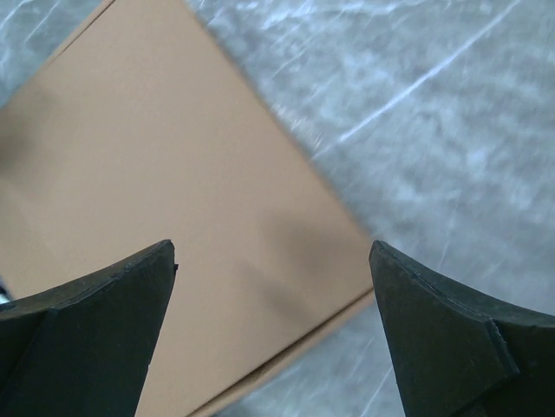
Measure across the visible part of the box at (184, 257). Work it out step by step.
Actual size ≈ 26.0 cm
Endpoints: (39, 71), (274, 372)
Size in the image = √((274 - 39)² + (372 - 71)²) = 382 px
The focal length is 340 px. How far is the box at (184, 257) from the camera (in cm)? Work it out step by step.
Depth = focal length · actual size / size in the image = 340 · 26.0 / 382 = 23.1 cm
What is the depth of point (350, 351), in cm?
26.5
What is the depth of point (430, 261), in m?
0.253
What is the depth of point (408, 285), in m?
0.104
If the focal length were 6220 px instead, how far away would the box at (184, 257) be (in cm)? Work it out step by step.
Depth = focal length · actual size / size in the image = 6220 · 26.0 / 382 = 423.4 cm
